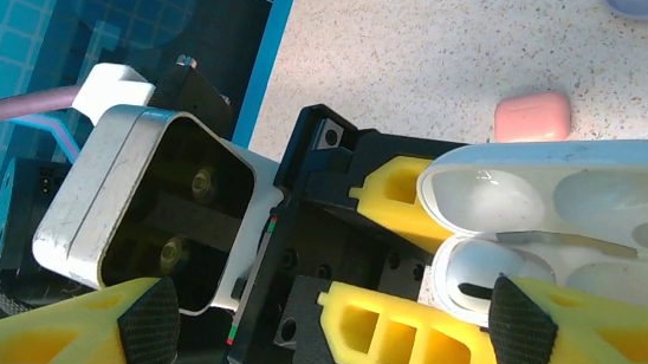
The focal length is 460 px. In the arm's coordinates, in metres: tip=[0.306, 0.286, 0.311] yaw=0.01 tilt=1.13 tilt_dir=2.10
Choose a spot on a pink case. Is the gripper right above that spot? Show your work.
Pink case: at (530, 115)
Spot straight below the gripper: (426, 307)
Offset right in the picture: about -0.057 m (as if seen from straight overhead; perspective puts the point's pixel right of the landing spot)
Offset up in the picture: about 0.157 m
Picture right, in the arm's axes = (cos(yaw), sin(yaw)) = (cos(0.01), sin(0.01)) = (1.000, 0.010)
Picture up, in the arm's axes = (-sin(yaw), cos(yaw)) = (-0.010, 1.000)
Move = offset right * picture right + offset up * picture up = -0.057 * (1.000, 0.010) + 0.157 * (-0.010, 1.000) = (-0.059, 0.156) m
Target = tip + move = (0.306, 0.286) + (-0.059, 0.156) = (0.247, 0.442) m
Distance to move = sqrt((-0.059)^2 + 0.156^2) = 0.167 m
Lined up (within 0.02 m)? 0.167 >= 0.02, so no
